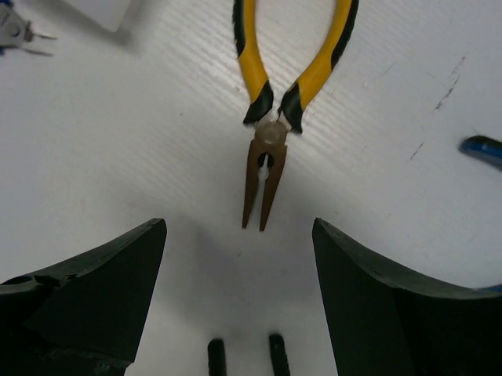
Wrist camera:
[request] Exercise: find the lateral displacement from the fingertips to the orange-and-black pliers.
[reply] 0.7 in to the right
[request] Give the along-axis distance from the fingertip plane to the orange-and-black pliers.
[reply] 2.2 in
